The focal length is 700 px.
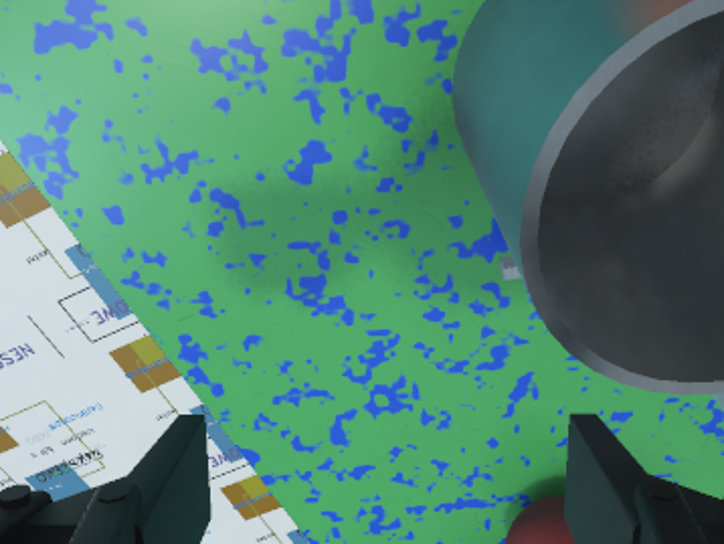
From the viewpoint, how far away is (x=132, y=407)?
0.244 m

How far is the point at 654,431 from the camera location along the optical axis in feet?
0.835

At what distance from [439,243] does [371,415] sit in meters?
0.071

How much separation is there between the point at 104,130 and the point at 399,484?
16.2 cm

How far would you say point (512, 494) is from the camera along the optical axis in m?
0.268

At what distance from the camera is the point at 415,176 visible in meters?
0.205

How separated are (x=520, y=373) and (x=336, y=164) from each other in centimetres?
9.8

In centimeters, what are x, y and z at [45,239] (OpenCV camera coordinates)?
(-9.5, -1.0, 21.2)

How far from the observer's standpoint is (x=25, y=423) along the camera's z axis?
0.247m

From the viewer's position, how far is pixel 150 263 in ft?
0.713

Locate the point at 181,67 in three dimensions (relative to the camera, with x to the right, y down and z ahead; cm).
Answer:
(-4.9, -5.5, 18.8)

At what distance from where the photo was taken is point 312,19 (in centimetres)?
18.3

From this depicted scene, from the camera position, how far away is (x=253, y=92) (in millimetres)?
192
